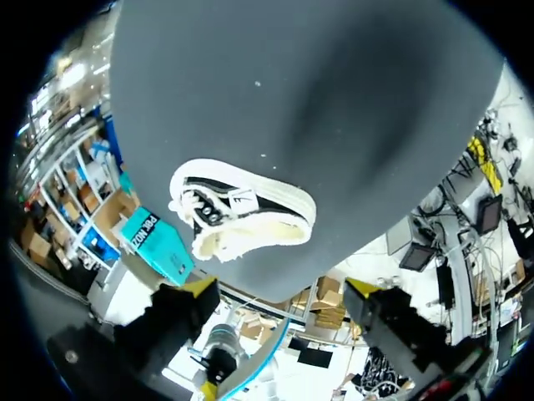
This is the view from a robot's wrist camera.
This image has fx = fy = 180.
the shoe, width
Use a full sentence.
The estimated width of the shoe is 131 millimetres.
What depth does the camera see the shoebox at? Use a full sentence.
The distance from the camera to the shoebox is 489 millimetres.
How far does the shoe lie from the point of view of this shot? Use a full sentence.
The depth at the shoe is 206 millimetres.
